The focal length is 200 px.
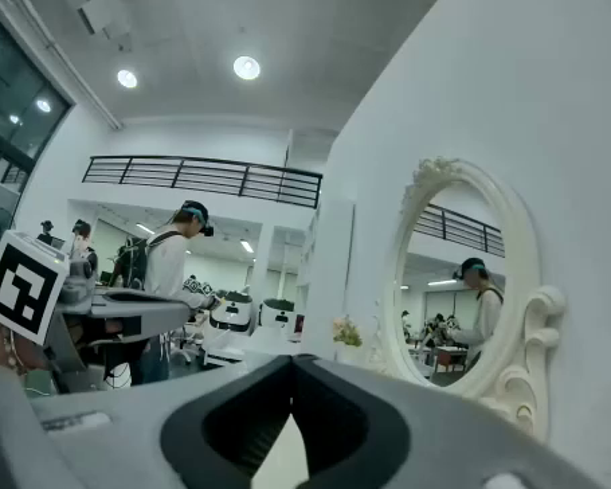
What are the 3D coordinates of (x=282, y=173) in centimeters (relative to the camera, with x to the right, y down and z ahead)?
(-46.7, -147.8, 409.9)

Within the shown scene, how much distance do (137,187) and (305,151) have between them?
12.874ft

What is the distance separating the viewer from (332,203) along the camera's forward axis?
148.9 cm

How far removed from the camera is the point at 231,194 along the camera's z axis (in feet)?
12.284

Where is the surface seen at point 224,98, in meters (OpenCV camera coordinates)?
(-1.755, -3.294, 3.799)

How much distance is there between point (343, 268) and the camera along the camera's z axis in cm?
137.1

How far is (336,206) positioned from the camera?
1487 millimetres

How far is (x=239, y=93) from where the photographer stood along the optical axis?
370.5 centimetres

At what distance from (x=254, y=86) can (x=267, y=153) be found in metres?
1.487

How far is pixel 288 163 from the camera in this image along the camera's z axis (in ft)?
14.174

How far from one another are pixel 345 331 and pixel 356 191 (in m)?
1.108

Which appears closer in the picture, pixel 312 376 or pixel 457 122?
pixel 312 376

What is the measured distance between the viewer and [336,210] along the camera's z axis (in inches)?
58.19

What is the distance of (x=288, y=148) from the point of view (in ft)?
14.142

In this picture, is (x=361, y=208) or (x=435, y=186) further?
(x=361, y=208)

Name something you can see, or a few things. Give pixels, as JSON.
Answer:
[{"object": "mirror", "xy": [466, 285]}]

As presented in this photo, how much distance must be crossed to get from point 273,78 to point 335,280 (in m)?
4.256

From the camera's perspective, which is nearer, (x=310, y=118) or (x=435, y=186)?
(x=435, y=186)
